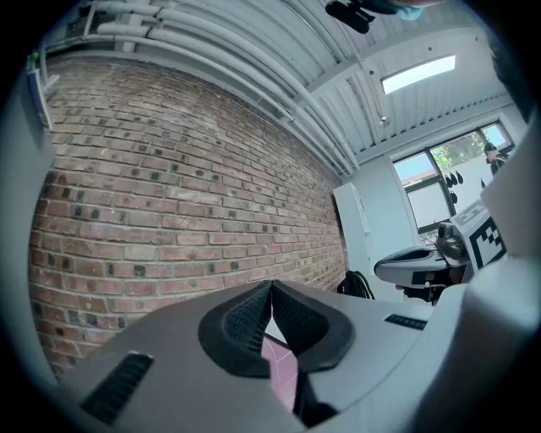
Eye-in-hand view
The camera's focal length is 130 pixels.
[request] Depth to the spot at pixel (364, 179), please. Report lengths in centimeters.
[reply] 221.4 cm
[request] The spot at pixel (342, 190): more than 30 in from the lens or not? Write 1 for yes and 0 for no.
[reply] 1
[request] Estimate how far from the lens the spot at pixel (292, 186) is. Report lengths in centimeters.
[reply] 103.2 cm
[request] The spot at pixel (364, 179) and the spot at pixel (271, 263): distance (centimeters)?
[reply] 268.6 cm
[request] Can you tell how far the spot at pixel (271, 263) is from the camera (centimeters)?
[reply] 67.7 cm
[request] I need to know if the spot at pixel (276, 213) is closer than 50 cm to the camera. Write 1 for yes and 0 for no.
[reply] 0
